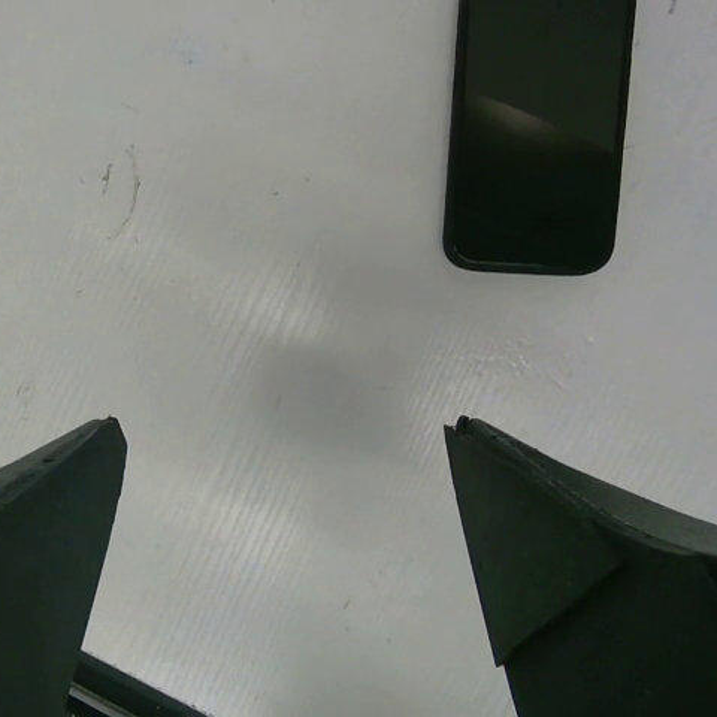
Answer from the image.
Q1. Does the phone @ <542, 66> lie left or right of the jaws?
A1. right

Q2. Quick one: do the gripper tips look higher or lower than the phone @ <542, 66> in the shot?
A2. The gripper tips are lower in the shot.

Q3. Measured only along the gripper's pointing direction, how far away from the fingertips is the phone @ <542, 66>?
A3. 18.7 centimetres or so.

